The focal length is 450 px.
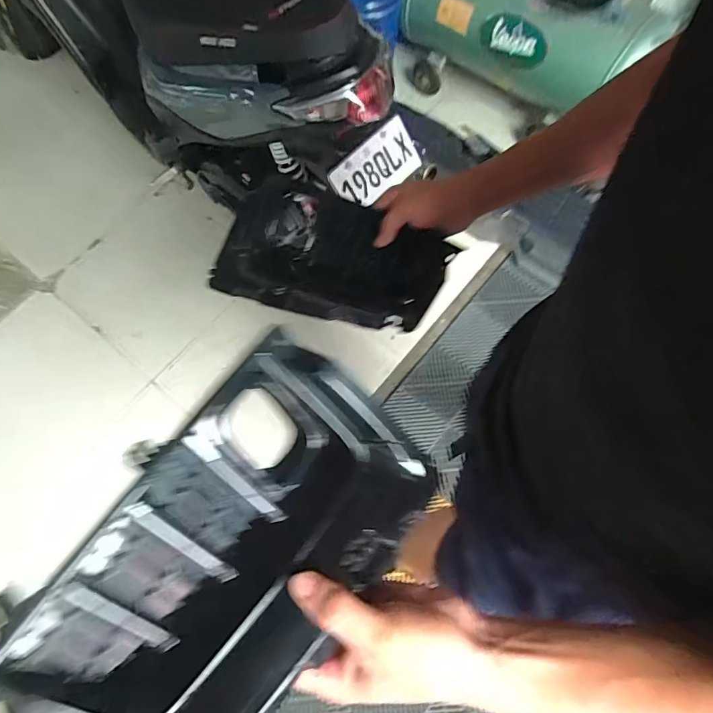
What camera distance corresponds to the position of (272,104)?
2.903 ft

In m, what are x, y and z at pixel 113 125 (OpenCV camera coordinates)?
(-1.107, -1.044, 2.025)

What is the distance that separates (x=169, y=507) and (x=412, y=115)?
1.86 meters

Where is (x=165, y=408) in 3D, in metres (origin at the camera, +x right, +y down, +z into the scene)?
(-0.637, 0.175, 1.453)

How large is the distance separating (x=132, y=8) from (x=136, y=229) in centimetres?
91.7

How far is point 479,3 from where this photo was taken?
1.53 meters

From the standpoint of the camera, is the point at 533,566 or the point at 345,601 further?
the point at 533,566

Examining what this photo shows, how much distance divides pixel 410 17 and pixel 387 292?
1650 mm

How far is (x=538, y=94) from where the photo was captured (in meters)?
1.59

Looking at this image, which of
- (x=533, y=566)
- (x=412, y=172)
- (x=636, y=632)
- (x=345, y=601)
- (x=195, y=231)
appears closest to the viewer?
(x=345, y=601)

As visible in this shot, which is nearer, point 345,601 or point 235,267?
point 345,601

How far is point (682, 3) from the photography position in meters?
1.46

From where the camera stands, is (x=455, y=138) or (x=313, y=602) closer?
(x=313, y=602)

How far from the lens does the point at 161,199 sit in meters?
1.74

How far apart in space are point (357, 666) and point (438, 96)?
6.663 ft

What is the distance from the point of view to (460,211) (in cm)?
52.7

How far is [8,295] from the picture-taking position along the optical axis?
5.247 feet

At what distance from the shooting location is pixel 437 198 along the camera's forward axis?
51.7 cm

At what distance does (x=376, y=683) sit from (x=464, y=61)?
1.89m

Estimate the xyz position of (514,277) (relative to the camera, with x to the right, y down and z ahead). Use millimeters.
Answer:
(539, -269, 1608)

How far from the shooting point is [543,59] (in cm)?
152.5

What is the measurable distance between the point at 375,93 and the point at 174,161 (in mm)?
684

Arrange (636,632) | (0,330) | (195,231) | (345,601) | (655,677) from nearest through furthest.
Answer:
(345,601), (655,677), (636,632), (0,330), (195,231)
